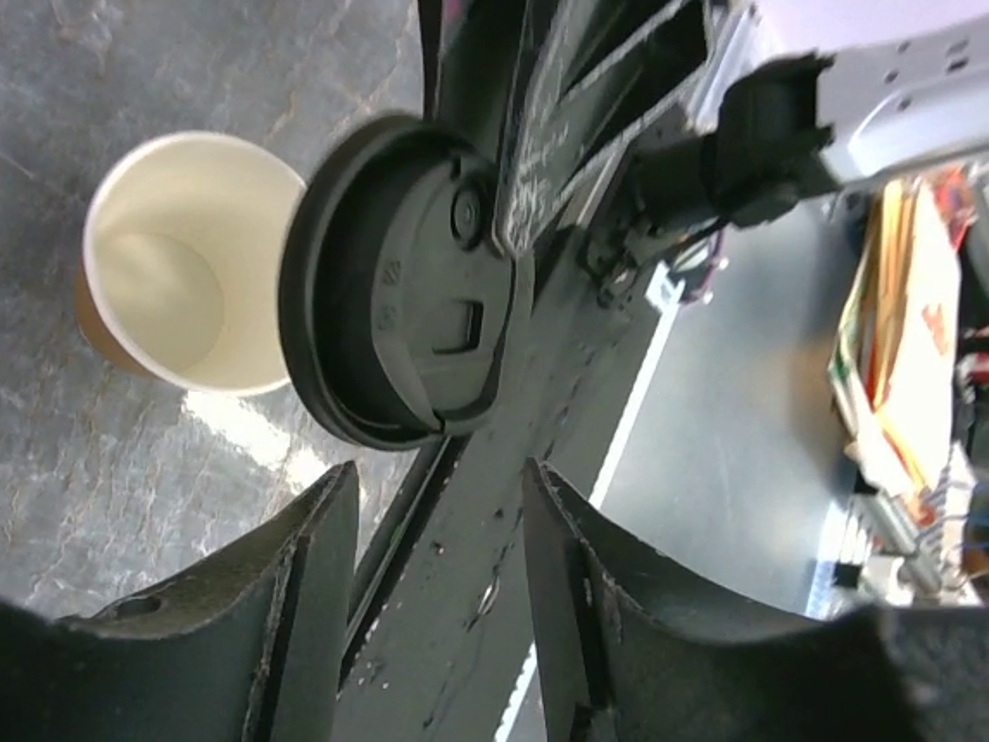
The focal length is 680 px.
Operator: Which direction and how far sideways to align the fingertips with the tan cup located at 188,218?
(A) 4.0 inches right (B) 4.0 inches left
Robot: B
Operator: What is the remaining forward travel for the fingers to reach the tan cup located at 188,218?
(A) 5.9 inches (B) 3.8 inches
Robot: A
